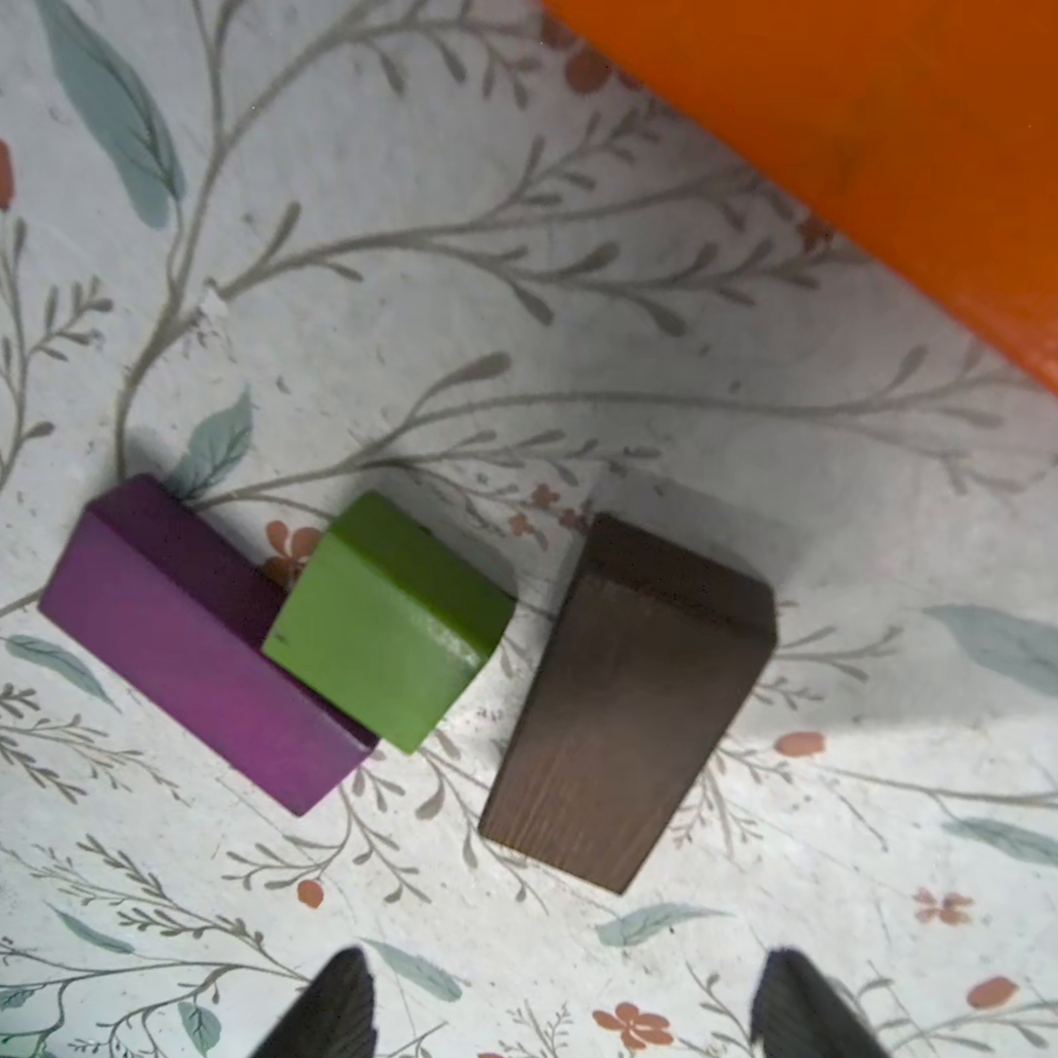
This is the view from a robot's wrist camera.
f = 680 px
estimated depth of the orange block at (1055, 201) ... 6.4 cm
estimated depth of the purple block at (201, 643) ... 11.6 cm
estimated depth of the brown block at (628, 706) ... 10.4 cm
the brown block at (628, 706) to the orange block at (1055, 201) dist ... 7.4 cm
